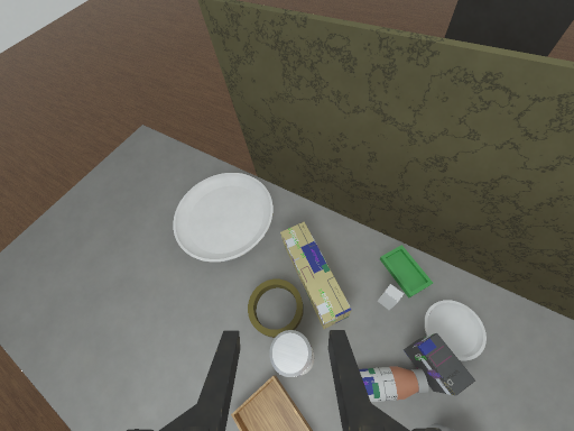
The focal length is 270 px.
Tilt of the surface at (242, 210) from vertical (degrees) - 90°
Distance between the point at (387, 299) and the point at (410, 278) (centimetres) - 8 centimeters
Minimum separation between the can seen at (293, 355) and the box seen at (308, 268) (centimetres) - 3 centimeters
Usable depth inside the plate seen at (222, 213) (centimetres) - 2 centimeters
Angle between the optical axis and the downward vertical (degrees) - 30°
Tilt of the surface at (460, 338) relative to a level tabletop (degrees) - 0°
